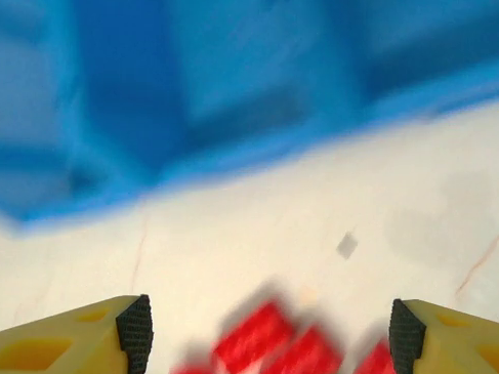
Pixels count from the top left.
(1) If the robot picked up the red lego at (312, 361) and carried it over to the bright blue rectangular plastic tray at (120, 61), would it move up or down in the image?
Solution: Up
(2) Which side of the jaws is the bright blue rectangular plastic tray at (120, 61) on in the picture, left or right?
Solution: Left
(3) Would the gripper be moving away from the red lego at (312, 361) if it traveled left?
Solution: Yes
